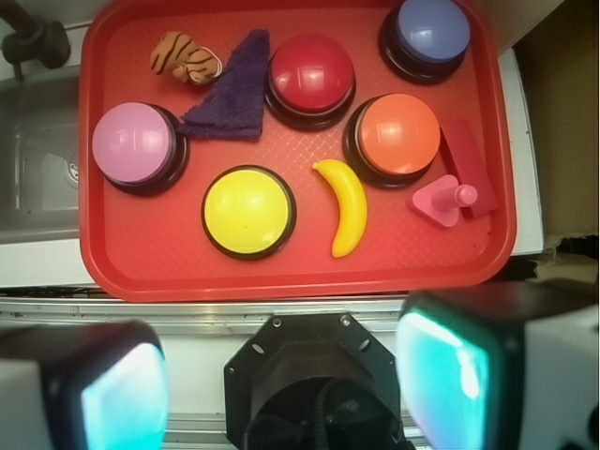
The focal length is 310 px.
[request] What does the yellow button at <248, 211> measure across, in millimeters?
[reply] 80 mm.
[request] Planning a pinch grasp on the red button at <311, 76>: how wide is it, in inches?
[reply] 2.9 in.
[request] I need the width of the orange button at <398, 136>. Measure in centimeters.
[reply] 7.5 cm.
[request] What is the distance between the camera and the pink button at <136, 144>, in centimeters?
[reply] 26.0 cm.
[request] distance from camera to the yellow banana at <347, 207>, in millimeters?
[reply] 276 mm.
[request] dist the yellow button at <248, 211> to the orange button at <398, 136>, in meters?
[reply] 0.143 m.
